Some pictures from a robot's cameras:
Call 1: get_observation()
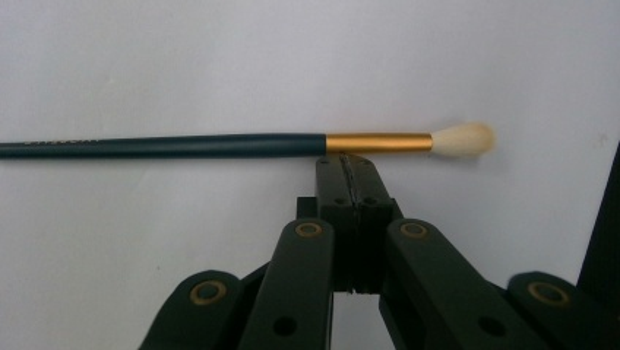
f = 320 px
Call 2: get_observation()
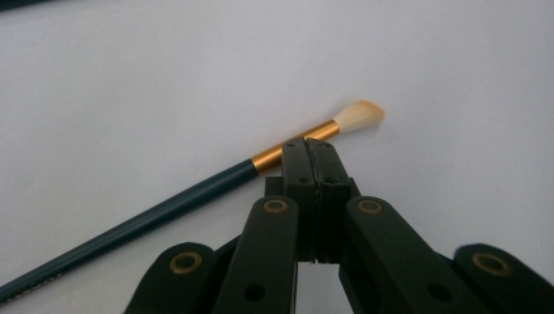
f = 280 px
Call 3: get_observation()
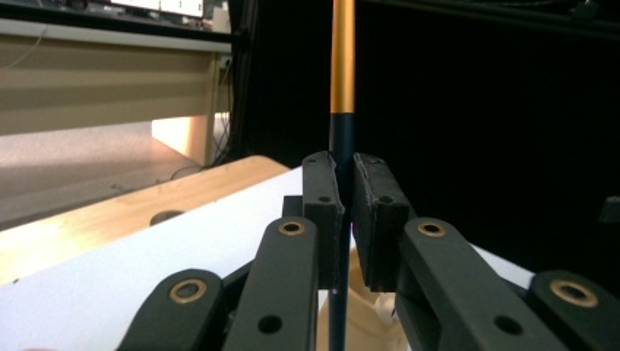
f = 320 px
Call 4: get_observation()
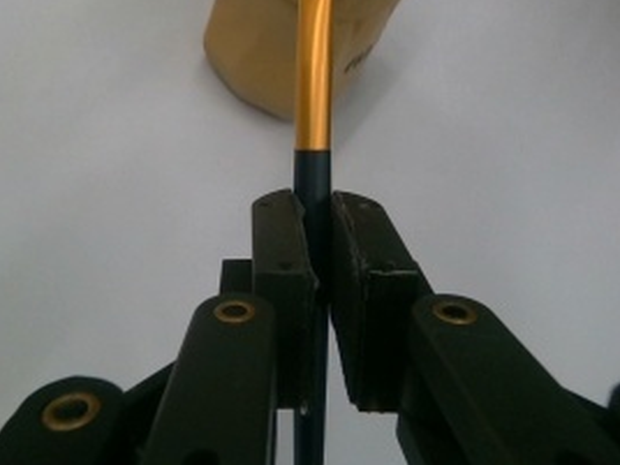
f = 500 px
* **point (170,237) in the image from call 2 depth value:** 10.3 centimetres
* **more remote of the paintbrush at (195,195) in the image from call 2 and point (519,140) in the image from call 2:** point (519,140) in the image from call 2
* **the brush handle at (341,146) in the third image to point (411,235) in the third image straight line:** 4.1 centimetres
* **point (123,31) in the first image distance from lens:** 10.6 centimetres
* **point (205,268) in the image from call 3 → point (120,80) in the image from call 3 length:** 136.5 centimetres
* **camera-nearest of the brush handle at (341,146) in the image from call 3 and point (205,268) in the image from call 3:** the brush handle at (341,146) in the image from call 3
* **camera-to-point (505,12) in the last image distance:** 30.5 centimetres
